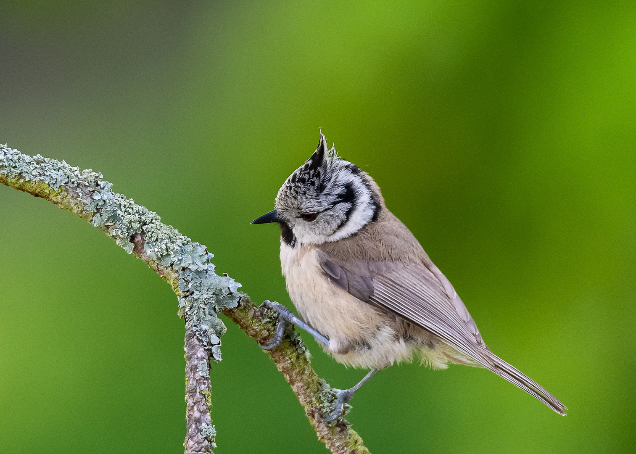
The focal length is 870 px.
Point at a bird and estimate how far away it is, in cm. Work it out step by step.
Pixel: (368, 281)
Edge pixels: (282, 187), (559, 413)
Size in pixels = sqrt((559 - 282)^2 + (413 - 187)^2) = 357 px
True size ≈ 10.0 cm
Depth = focal length * true size / size in pixels = 870 * 10.0 / 357 = 24.4 cm
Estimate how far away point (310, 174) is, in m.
0.242
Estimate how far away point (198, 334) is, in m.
0.191
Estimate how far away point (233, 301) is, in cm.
20.2
